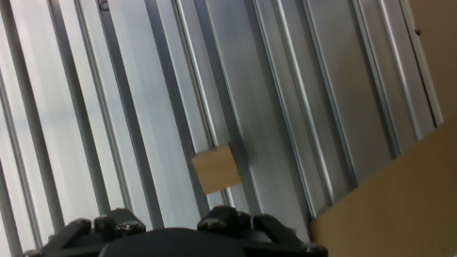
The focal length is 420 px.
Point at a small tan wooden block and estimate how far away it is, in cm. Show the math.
Location: (215, 165)
Opposite edges: (210, 150), (222, 188)
Size in the image = √((222 − 210)² + (188 − 150)²) = 40 px
Actual size ≈ 3.1 cm
Distance = focal length × actual size / size in the image = 420 × 3.1 / 40 = 32.5 cm
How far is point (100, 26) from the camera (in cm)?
35.5
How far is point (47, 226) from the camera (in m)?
0.352
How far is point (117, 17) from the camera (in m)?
0.355
